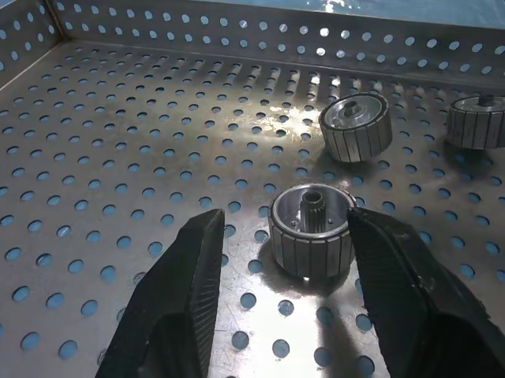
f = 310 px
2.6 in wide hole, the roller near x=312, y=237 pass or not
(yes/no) yes
